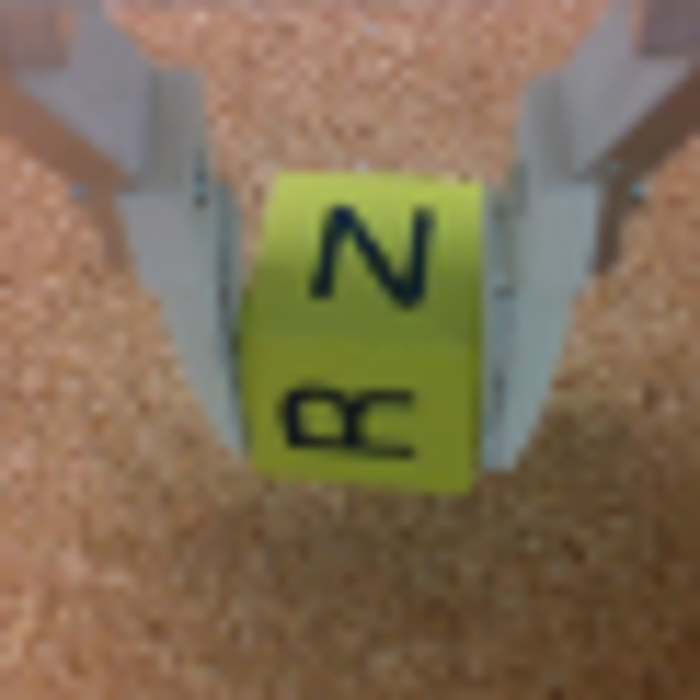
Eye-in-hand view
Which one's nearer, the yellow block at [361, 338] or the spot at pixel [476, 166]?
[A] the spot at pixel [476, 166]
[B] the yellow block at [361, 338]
[B] the yellow block at [361, 338]
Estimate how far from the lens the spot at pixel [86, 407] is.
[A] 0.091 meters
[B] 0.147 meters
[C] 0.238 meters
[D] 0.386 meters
[C] 0.238 meters
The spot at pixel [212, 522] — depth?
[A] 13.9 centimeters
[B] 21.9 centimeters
[B] 21.9 centimeters
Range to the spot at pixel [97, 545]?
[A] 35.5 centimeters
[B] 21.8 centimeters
[B] 21.8 centimeters
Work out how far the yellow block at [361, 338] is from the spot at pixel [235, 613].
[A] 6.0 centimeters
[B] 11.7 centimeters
[A] 6.0 centimeters
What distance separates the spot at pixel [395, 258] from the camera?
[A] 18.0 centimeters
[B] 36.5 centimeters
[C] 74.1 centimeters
[A] 18.0 centimeters
